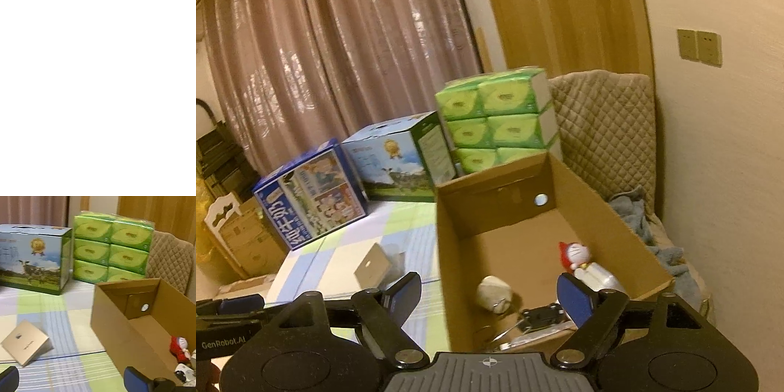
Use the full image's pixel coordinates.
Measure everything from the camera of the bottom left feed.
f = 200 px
> How wide is the gold flat box located at column 26, row 343 where the fingers would close on it (millimetres)? Number only.
86
